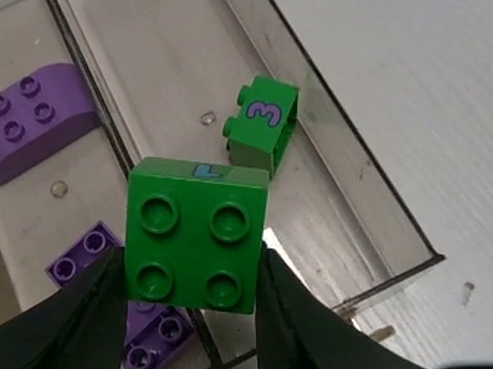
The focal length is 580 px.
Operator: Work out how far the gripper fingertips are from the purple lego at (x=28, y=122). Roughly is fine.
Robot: 6 inches
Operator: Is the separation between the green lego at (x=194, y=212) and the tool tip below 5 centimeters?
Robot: yes
